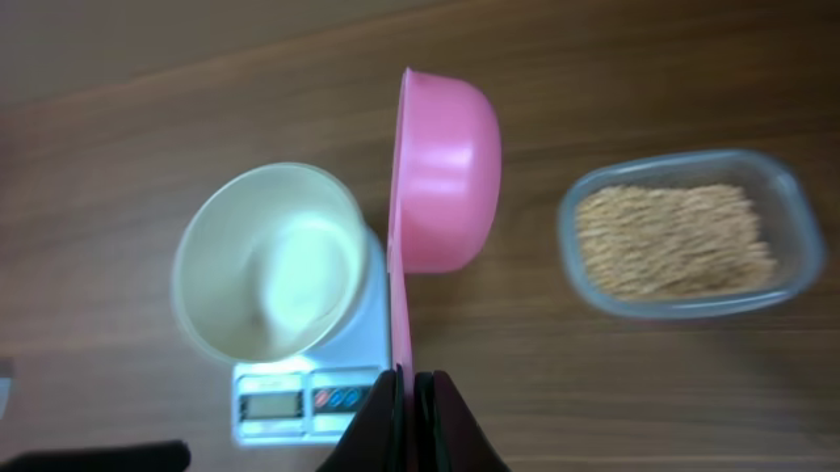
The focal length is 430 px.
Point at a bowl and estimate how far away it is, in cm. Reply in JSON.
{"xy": [742, 168], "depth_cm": 31.7}
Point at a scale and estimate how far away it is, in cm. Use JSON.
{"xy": [298, 395], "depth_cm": 38.6}
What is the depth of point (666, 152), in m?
0.40
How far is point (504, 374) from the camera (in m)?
0.37
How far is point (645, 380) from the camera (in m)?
0.34
